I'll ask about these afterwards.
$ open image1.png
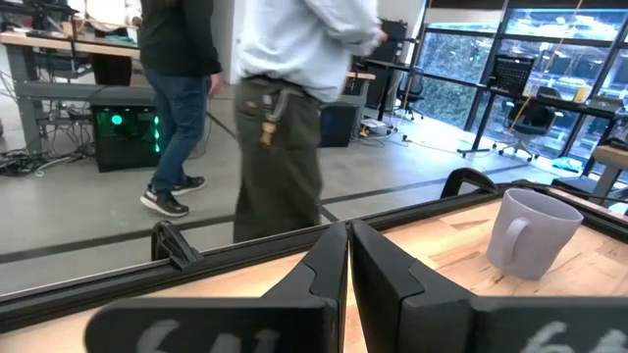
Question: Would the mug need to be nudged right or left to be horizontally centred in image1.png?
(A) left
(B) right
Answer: (A) left

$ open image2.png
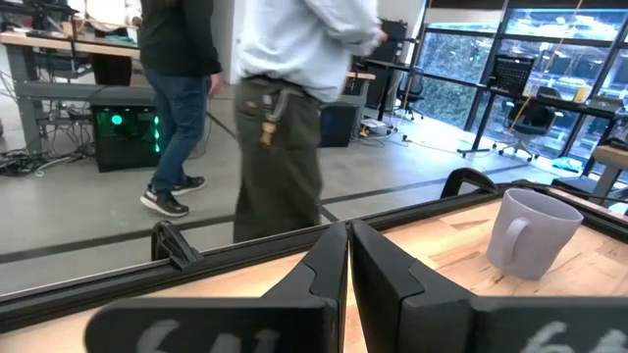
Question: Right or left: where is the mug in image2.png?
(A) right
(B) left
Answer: (A) right

